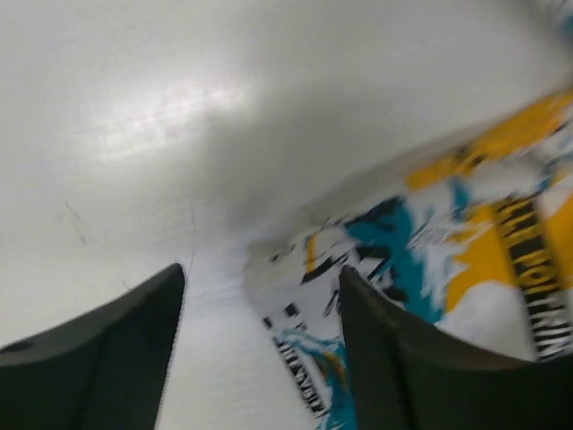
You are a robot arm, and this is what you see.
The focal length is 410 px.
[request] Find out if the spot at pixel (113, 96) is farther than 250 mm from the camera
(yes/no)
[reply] no
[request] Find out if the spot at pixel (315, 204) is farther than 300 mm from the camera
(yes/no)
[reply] no
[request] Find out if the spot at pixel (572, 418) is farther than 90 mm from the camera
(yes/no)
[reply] no
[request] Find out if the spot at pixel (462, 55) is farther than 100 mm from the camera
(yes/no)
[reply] yes
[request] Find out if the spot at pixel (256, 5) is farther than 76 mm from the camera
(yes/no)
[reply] yes
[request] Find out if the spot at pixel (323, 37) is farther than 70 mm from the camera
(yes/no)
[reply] yes
